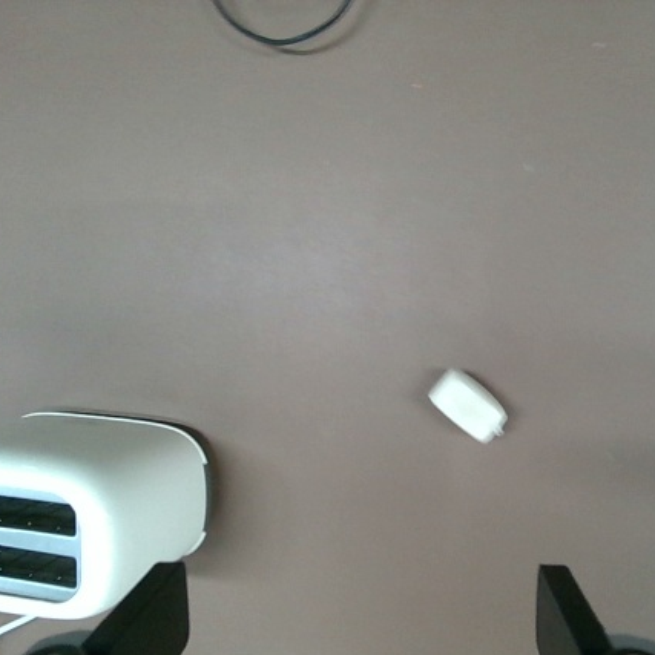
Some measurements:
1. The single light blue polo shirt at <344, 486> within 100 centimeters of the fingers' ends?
There isn't a single light blue polo shirt in this view.
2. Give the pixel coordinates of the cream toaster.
<57, 516>
